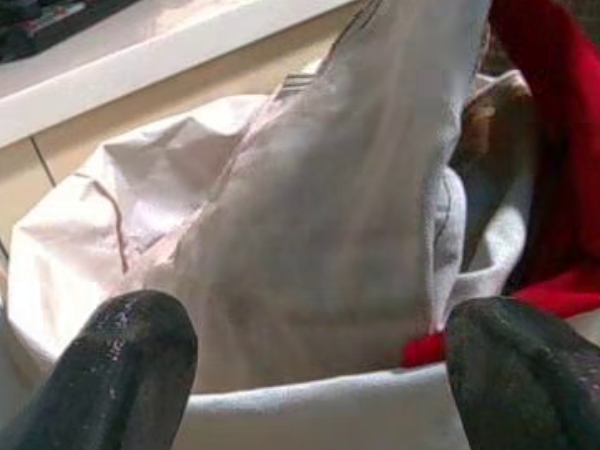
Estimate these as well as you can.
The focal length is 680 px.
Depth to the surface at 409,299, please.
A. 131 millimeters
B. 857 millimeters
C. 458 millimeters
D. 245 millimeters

D

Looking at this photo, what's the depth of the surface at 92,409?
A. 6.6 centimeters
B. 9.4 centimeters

A

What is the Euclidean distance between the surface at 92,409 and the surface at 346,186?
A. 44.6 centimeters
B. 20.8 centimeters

B

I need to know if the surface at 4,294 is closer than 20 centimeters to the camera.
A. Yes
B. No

B

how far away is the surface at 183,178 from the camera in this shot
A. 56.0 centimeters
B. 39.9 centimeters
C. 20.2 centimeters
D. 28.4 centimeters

A

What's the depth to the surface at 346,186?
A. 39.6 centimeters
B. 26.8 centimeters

B

